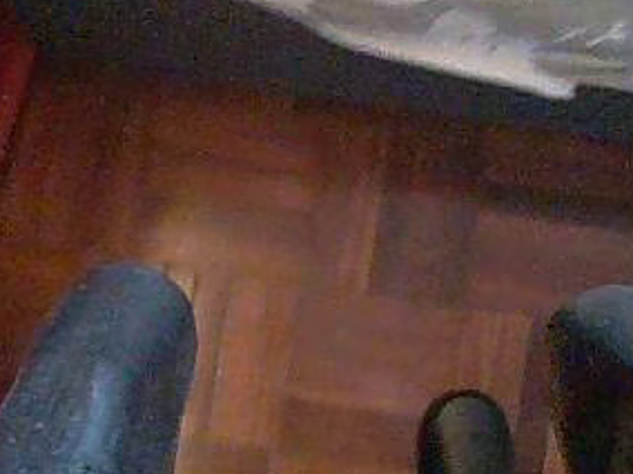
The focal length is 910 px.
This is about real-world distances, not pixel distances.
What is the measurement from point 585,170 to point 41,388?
67.8cm

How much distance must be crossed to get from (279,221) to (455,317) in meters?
0.155

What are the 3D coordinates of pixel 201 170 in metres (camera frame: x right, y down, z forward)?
(-0.091, -0.051, 0.706)

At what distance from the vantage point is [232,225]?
0.703 meters

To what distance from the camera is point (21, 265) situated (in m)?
0.700

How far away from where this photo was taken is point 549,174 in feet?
2.314

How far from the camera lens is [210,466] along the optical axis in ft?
2.253

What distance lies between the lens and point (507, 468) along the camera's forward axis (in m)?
0.649

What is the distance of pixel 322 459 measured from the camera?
0.687 m

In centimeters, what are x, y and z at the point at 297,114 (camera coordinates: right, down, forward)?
(-1.6, -9.5, 70.9)

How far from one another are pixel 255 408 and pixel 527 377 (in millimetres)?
212

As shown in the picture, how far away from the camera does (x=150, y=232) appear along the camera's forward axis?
70.2 cm

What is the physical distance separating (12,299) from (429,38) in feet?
1.332

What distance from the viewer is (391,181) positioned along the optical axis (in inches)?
27.77

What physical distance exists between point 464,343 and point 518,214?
10.9 cm

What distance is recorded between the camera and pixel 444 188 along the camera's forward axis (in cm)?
70.5

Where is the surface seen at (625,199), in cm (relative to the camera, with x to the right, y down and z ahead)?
(23.9, -2.9, 70.3)

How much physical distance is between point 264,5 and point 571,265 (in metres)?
0.359
